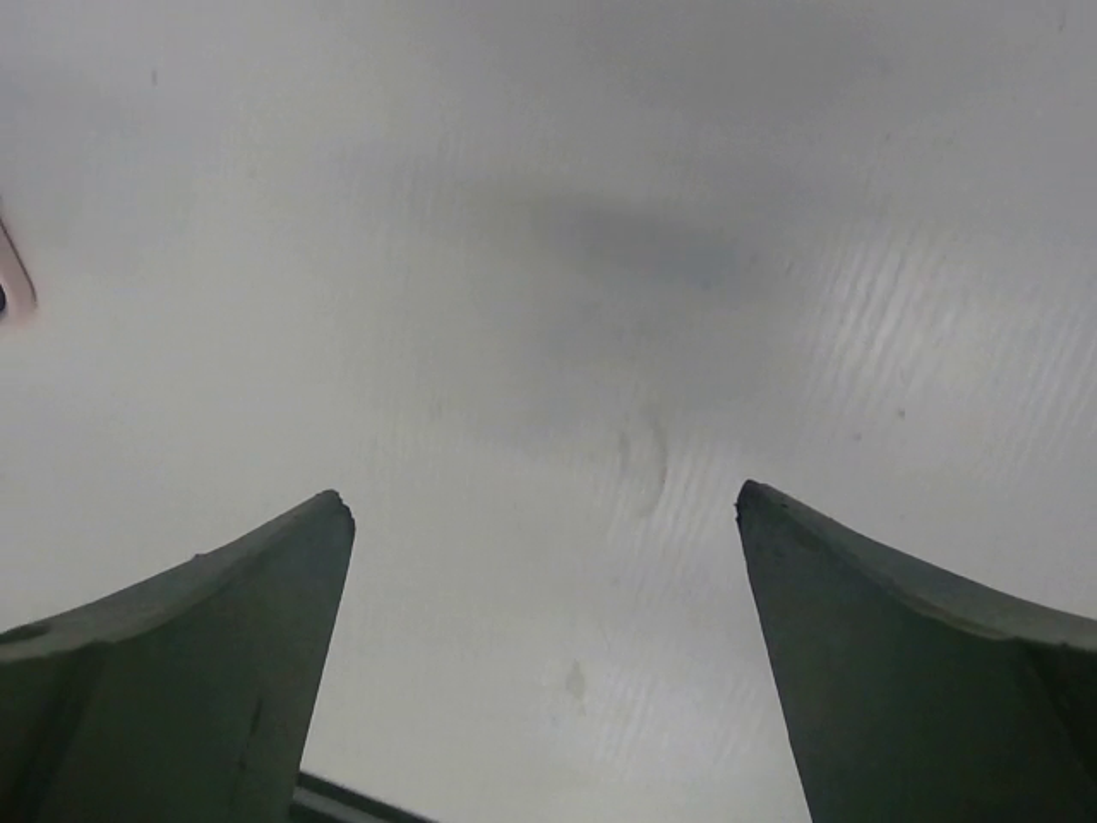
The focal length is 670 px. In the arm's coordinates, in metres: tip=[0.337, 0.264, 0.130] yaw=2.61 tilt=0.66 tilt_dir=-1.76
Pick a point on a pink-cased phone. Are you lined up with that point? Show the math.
Pink-cased phone: at (17, 287)
Where the gripper would land if lowered vertically: (623, 388)
Offset right in the picture ≈ -0.280 m
Offset up in the picture ≈ 0.035 m
Picture right, in the arm's axes = (cos(yaw), sin(yaw)) = (cos(2.61), sin(2.61)) = (-0.862, 0.507)
Picture up, in the arm's axes = (-sin(yaw), cos(yaw)) = (-0.507, -0.862)
Move = offset right × picture right + offset up × picture up = -0.280 × (-0.862, 0.507) + 0.035 × (-0.507, -0.862) = (0.224, -0.172) m
Target = tip + move = (0.337, 0.264) + (0.224, -0.172) = (0.561, 0.092) m
Distance to move = √(0.224² + (-0.172)²) = 0.282 m
Lined up (within 0.02 m)? 0.282 ≥ 0.02, so no
